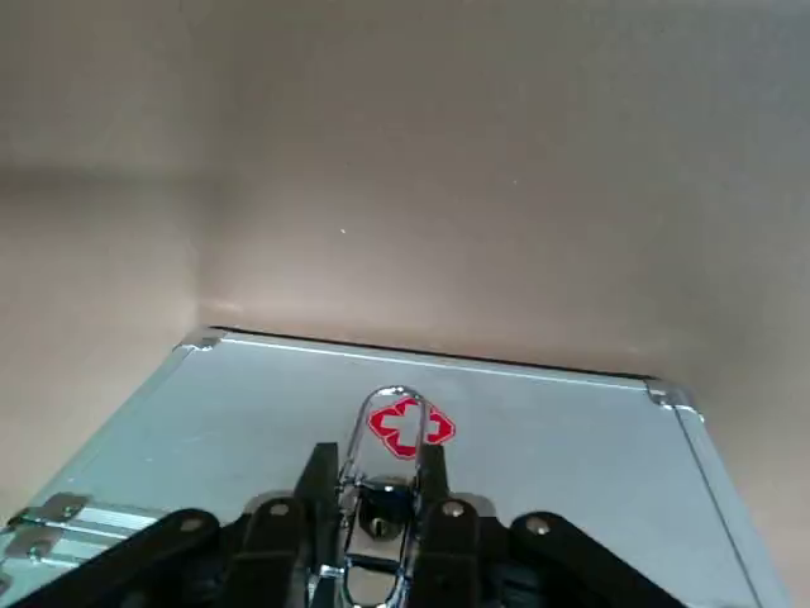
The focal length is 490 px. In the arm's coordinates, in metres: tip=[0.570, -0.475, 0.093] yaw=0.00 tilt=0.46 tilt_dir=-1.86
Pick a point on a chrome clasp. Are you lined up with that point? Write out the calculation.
Chrome clasp: pixel (379, 498)
Where the gripper would land: (381, 470)
Gap right in the image: about 0.002 m
Gap up in the image: about 0.002 m
Image right, in the arm's axes = (cos(yaw), sin(yaw)) = (cos(0.00), sin(0.00)) = (1.000, 0.000)
Image up, in the arm's axes = (-sin(yaw), cos(yaw)) = (0.000, 1.000)
Move = gap right * image right + gap up * image up = 0.002 * (1.000, 0.000) + 0.002 * (0.000, 1.000) = (0.002, 0.002) m
Goal = tip + move = (0.570, -0.475) + (0.002, 0.002) = (0.572, -0.473) m
Distance to move = sqrt(0.002^2 + 0.002^2) = 0.003 m
Lined up (within 0.02 m)? 0.003 < 0.02, so yes
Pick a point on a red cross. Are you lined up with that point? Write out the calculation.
Red cross: pixel (413, 430)
Where the gripper would land: (381, 470)
Gap right in the image: about 0.006 m
Gap up in the image: about -0.016 m, after correcting for the viewing angle (in raw pixels, the point is above the landing spot)
Image right, in the arm's axes = (cos(yaw), sin(yaw)) = (cos(0.00), sin(0.00)) = (1.000, 0.000)
Image up, in the arm's axes = (-sin(yaw), cos(yaw)) = (0.000, 1.000)
Move = gap right * image right + gap up * image up = 0.006 * (1.000, 0.000) + (-0.016) * (0.000, 1.000) = (0.006, -0.016) m
Goal = tip + move = (0.570, -0.475) + (0.006, -0.016) = (0.576, -0.491) m
Distance to move = sqrt(0.006^2 + (-0.016)^2) = 0.017 m
Lined up (within 0.02 m)? 0.017 < 0.02, so yes
